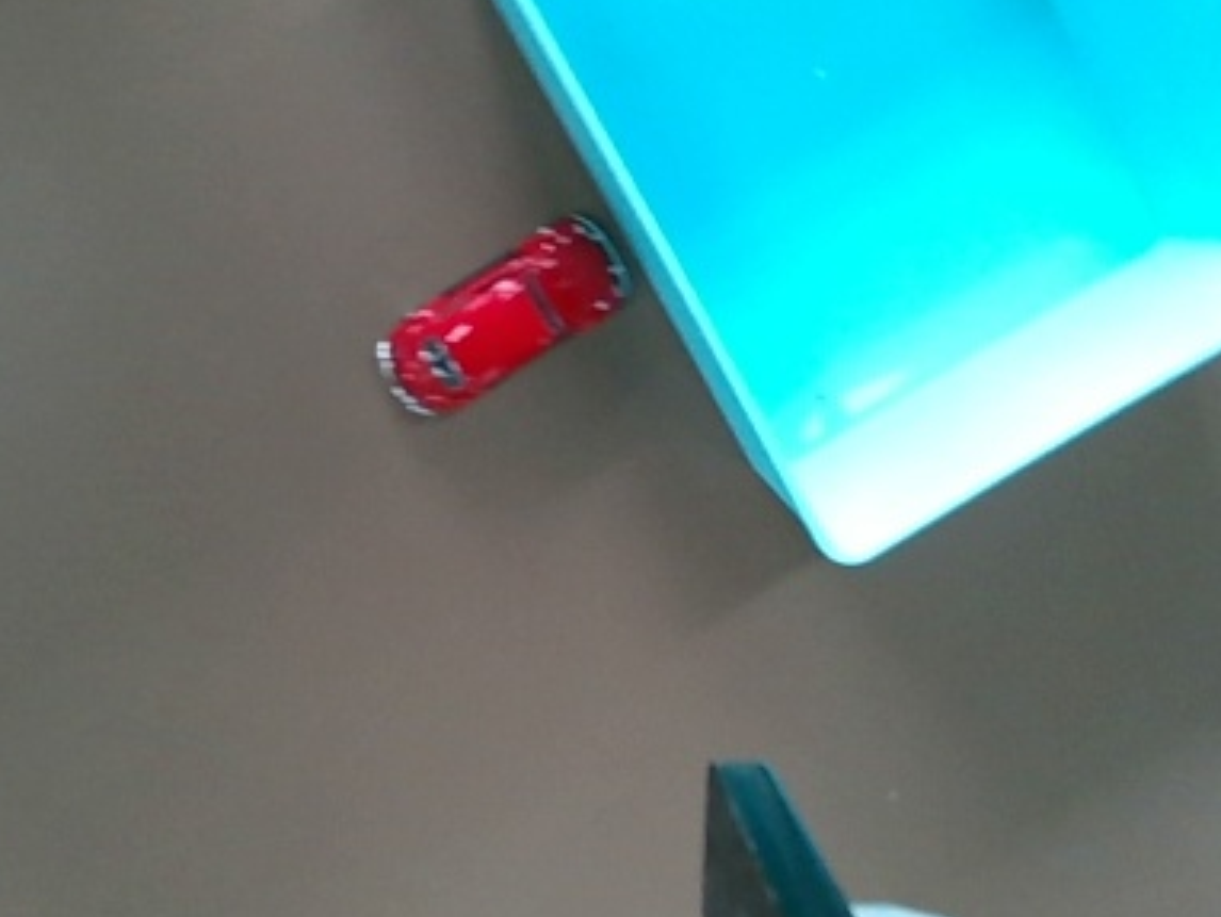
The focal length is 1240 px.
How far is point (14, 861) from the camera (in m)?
0.58
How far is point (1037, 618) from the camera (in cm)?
59.9
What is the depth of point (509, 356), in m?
0.53
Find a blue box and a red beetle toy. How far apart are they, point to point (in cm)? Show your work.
Blue box: pixel (909, 52), depth ~ 55.8 cm
Red beetle toy: pixel (500, 317), depth ~ 52.9 cm
Offset across the image ~ 22.3 cm
Depth offset = 55.8 - 52.9 = 2.9 cm
Distance = sqrt(offset across the image**2 + depth offset**2) = sqrt(22.3**2 + 2.9**2) = 22.5 cm
